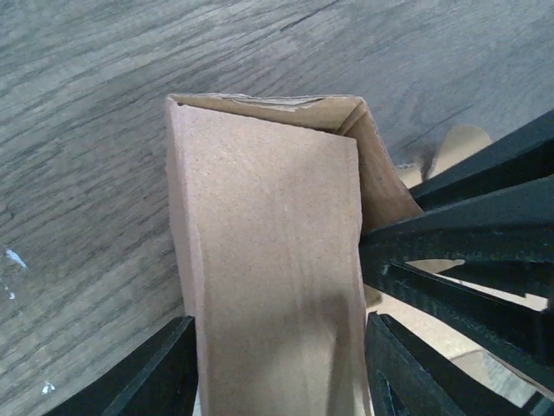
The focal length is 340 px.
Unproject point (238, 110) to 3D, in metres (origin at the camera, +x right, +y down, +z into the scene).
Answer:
(-0.011, -0.025, 0.086)

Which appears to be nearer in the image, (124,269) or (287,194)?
(287,194)

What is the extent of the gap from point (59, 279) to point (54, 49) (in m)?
0.117

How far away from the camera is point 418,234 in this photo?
9.4 centimetres

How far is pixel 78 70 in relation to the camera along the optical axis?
0.572ft

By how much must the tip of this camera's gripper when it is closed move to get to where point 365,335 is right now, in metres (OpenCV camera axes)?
(0.024, 0.001, 0.001)

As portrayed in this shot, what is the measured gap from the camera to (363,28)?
222mm

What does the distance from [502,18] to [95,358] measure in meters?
0.353

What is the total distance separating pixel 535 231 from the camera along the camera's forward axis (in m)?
0.070

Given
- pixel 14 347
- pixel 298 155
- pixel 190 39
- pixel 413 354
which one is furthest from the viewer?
pixel 190 39

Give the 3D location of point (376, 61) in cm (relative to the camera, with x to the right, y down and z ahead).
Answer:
(6.3, -9.9, 22.3)

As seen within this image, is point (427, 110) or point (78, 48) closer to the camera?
point (78, 48)

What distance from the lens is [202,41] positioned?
0.633 feet

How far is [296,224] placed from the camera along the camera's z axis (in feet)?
0.279

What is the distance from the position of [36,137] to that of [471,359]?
28.0cm

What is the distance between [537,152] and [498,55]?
0.701 ft

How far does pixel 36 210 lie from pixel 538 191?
19.9 cm

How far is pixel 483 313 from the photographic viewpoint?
99mm

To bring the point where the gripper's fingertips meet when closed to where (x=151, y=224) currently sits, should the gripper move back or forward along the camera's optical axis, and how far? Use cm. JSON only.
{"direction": "forward", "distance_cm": 8.3}

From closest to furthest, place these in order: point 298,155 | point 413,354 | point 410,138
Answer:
point 413,354, point 298,155, point 410,138

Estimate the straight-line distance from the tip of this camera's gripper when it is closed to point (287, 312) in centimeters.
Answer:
1.7

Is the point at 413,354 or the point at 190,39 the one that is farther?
the point at 190,39

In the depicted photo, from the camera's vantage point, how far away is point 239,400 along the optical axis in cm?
7.7

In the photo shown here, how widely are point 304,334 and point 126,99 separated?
15.8 centimetres

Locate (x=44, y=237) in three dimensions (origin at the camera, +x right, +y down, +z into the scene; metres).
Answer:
(-0.116, 0.013, 0.165)

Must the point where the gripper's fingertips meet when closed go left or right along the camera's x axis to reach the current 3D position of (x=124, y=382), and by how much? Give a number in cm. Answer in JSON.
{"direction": "left", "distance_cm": 2.8}

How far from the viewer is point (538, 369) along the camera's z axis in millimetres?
86
